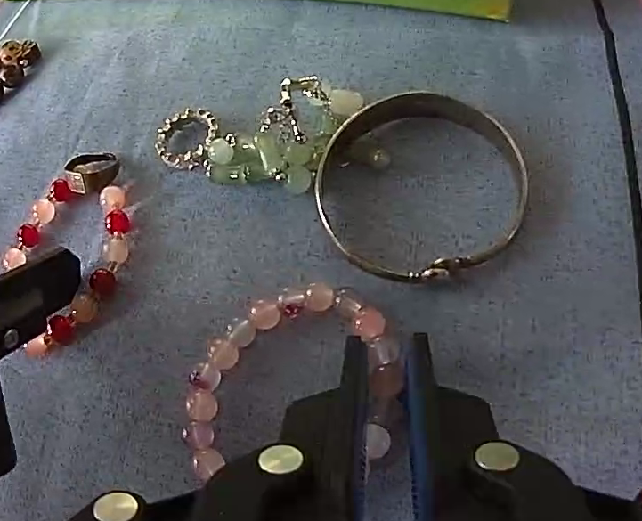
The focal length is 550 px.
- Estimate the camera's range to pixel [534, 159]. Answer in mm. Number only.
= 152
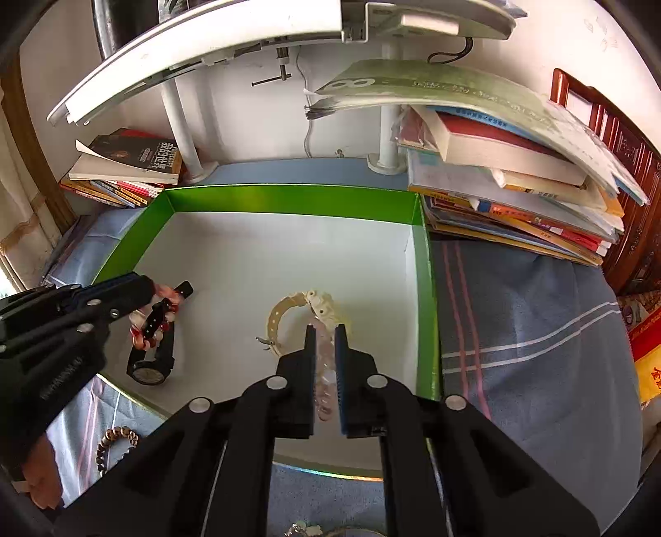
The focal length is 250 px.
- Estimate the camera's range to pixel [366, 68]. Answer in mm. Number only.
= 194
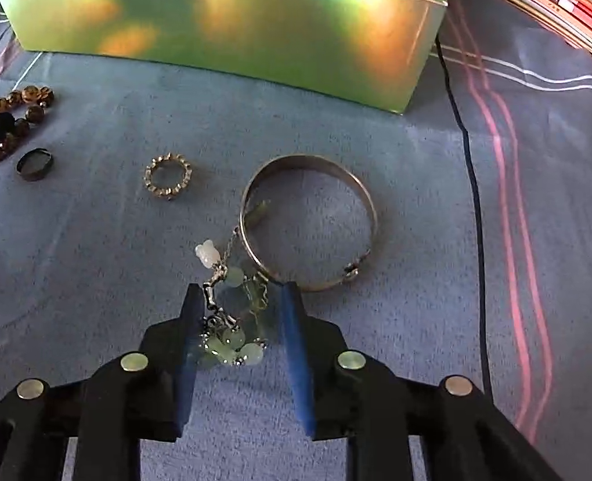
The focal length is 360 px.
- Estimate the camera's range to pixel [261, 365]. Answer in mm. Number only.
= 126
